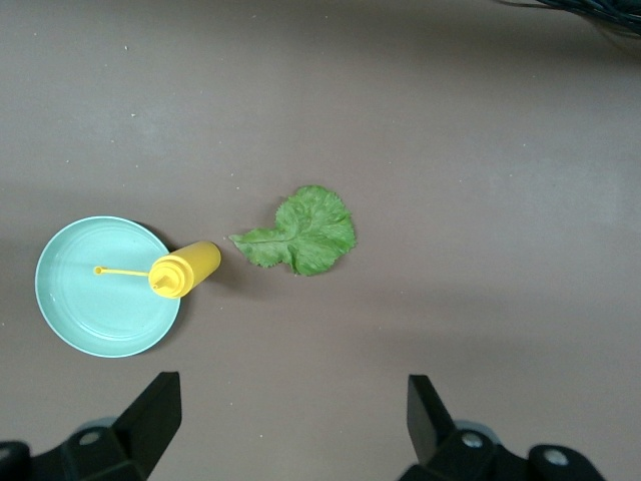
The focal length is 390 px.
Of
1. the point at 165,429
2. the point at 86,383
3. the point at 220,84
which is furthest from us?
the point at 86,383

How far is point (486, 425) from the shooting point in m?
0.590

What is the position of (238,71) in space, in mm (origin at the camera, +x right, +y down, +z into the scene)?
(-114, -234, 529)

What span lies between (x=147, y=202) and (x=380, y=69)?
37.4 cm

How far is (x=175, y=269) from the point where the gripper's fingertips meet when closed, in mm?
296

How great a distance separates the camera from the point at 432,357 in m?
0.577

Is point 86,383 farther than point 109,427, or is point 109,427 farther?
point 86,383

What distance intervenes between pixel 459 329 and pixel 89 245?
0.548 m

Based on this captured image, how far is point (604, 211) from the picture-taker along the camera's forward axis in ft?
1.834

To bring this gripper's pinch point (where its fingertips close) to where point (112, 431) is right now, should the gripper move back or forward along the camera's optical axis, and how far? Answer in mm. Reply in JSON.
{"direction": "back", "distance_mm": 52}

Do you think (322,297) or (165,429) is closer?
(165,429)

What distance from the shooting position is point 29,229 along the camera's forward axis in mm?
546

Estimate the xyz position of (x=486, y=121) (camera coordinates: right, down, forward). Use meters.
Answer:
(0.231, -0.170, 0.542)

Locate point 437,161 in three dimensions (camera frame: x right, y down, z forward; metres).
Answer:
(0.163, -0.114, 0.547)

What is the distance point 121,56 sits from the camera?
0.524m

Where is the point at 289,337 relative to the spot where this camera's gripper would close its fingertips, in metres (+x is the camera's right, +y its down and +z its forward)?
(-0.036, 0.080, 0.406)

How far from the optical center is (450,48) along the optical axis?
0.531 meters

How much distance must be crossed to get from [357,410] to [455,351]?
172mm

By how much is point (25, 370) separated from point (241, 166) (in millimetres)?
439

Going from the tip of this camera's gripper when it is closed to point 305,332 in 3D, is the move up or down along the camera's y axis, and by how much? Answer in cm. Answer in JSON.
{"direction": "down", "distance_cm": 7.2}

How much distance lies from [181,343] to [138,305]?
8.3 cm

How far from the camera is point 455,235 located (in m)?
0.558

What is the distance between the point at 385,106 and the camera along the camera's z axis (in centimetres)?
53.8

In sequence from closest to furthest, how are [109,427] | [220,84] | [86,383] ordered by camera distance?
[109,427], [220,84], [86,383]

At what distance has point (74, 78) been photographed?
0.525m

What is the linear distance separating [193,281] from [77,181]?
10.15 inches

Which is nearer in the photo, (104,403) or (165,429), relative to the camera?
(165,429)
